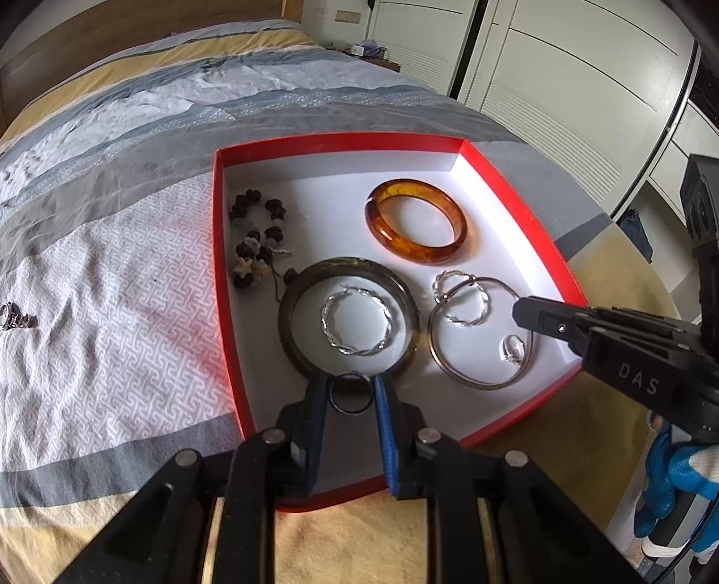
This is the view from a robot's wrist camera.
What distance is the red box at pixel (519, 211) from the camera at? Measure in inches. 7.5 inches
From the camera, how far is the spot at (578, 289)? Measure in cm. 15.2 centimetres
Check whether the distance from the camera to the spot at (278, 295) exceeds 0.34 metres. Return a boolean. false
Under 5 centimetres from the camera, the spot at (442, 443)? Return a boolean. false
